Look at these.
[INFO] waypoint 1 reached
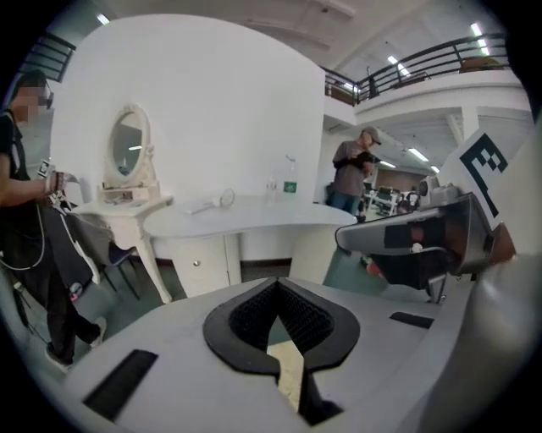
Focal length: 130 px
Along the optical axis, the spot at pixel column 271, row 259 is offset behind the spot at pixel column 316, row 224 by 704 millimetres.
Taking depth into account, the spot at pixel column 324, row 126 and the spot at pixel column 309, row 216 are 3316 millimetres apart.
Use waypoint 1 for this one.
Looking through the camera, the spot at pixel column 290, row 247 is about 1271 millimetres away.
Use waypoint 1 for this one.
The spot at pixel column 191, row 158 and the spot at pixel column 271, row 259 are 1147 millimetres apart.
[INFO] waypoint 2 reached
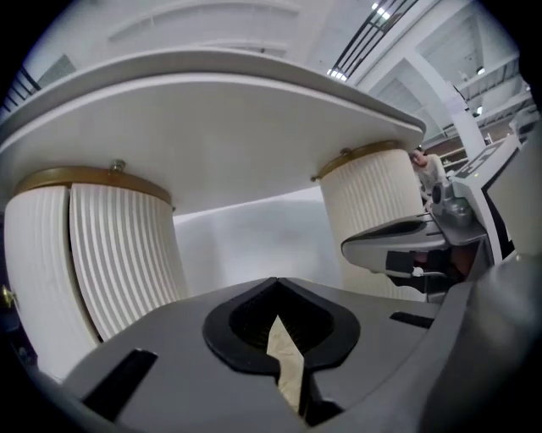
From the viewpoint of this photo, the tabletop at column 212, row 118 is 116 millimetres away.
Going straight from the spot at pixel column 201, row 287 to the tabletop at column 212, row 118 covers 656 millimetres.
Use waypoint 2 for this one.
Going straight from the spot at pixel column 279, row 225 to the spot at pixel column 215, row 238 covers 313 millimetres.
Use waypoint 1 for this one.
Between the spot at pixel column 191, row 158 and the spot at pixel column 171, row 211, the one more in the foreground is the spot at pixel column 171, row 211.
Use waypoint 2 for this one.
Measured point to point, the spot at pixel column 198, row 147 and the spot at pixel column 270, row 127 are 107 millimetres apart.
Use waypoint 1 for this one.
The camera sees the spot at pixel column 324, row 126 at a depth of 2755 millimetres.
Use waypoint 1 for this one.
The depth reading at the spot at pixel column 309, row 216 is 657 millimetres.
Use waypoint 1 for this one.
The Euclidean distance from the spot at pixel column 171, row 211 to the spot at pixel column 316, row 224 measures 736 millimetres.
